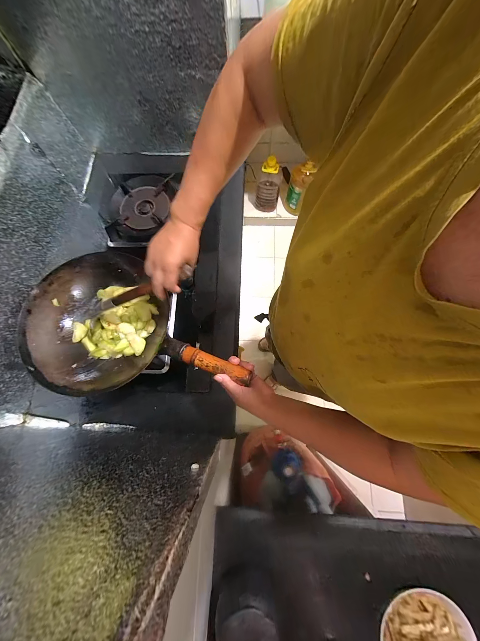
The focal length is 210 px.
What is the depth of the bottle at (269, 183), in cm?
130.2
